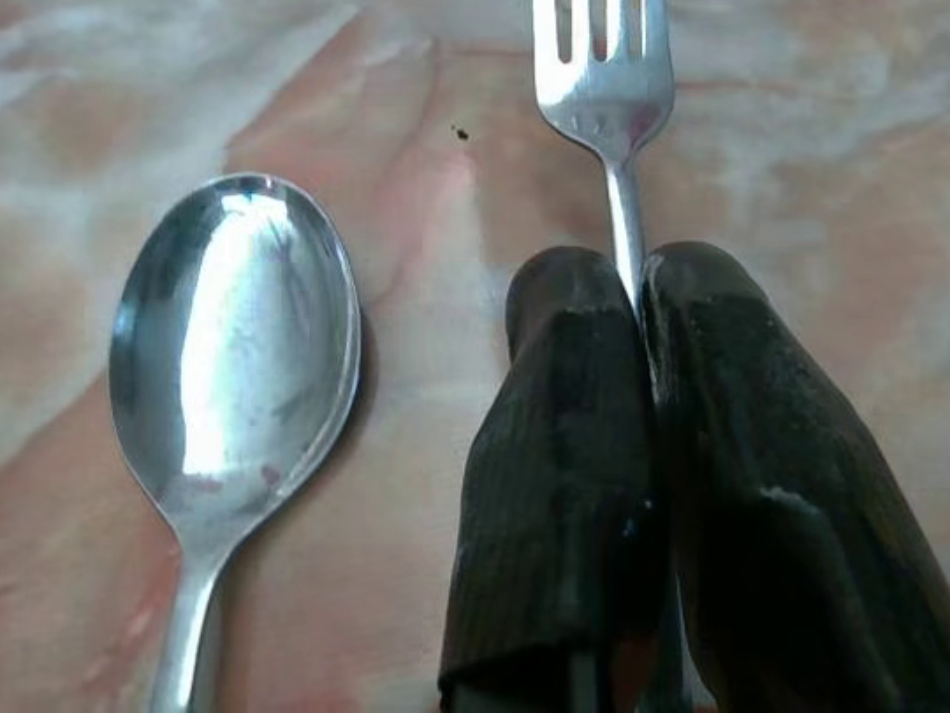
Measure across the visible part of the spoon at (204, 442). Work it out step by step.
Real size ≈ 3.3 cm
Opposite edges: (120, 442), (335, 442)
Size in pixels = 335 - 120 = 215 px
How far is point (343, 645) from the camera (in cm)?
9.8
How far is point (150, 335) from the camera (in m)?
0.12
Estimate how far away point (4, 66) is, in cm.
16.2
